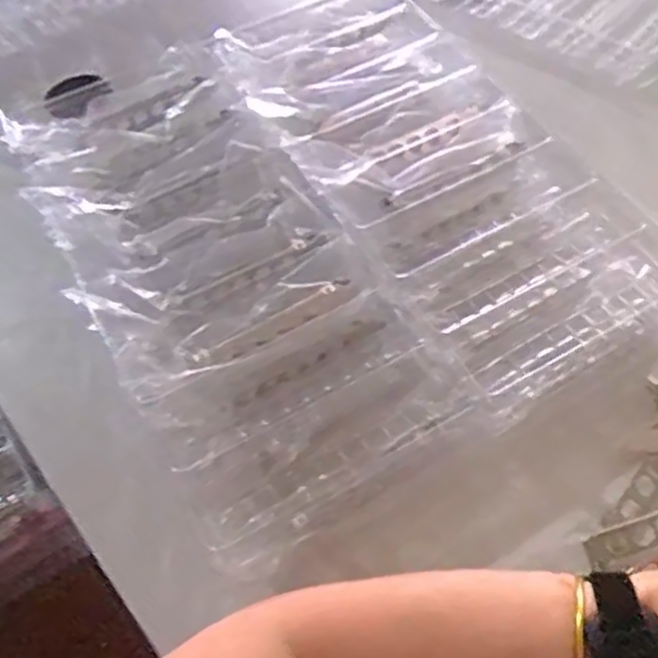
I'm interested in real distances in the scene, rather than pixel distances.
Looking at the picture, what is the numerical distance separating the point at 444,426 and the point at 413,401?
0.083 feet

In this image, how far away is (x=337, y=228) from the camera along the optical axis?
0.515 metres

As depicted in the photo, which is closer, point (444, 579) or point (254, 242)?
point (444, 579)

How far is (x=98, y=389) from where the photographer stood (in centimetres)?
56.7

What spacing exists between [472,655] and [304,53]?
0.496 meters

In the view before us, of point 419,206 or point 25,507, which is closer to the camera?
point 419,206

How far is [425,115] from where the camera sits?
0.568 metres

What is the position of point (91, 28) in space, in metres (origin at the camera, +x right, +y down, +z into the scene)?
(-0.236, -0.309, 0.835)

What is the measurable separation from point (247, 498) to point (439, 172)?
0.863 feet

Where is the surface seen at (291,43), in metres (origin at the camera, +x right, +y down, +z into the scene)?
(-0.025, -0.238, 0.640)

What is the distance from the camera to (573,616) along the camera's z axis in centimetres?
31.7

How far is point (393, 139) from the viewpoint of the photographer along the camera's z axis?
0.556m

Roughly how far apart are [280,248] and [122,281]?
4.03 inches

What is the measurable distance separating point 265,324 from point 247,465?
0.093 metres

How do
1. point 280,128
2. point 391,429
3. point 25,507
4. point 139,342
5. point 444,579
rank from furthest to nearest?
point 25,507
point 280,128
point 139,342
point 391,429
point 444,579

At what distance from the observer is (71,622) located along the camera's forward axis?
0.735 meters

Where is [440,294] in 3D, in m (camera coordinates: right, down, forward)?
(0.078, -0.023, 0.483)

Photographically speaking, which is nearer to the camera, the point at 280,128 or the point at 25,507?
the point at 280,128

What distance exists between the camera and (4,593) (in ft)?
2.277

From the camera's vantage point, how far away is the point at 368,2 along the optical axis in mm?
691

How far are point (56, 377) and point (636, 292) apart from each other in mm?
424

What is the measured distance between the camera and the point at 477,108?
1.835 ft

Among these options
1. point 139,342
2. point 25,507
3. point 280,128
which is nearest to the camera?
point 139,342
